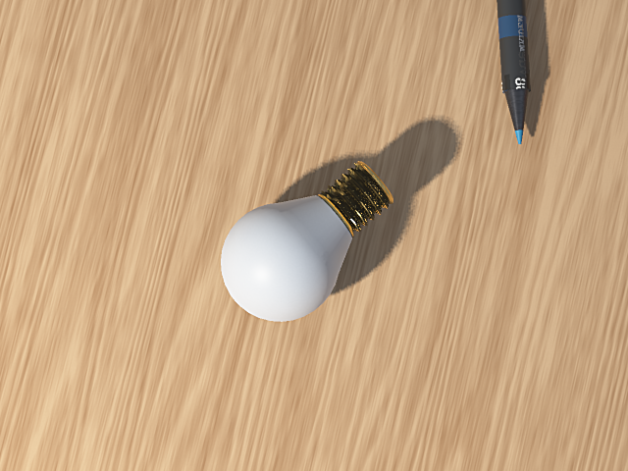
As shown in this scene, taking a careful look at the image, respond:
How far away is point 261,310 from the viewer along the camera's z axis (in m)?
1.231

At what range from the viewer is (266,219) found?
1.227 metres

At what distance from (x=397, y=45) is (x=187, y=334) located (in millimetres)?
168

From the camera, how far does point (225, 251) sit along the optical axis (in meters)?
1.235

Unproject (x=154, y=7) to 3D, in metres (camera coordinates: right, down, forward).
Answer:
(-0.075, -0.107, 1.289)

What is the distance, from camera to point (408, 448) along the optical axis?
1.260m

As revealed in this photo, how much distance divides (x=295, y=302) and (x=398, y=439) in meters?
0.087

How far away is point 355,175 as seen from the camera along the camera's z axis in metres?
1.245

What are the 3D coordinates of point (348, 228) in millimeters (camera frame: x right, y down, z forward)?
(16, -3, 1239)

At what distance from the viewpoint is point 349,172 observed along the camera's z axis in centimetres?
125.3

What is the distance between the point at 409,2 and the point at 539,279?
0.145 metres

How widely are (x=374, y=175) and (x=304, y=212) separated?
0.037 m

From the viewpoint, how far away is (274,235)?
122.1 centimetres

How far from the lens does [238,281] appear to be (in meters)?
1.227

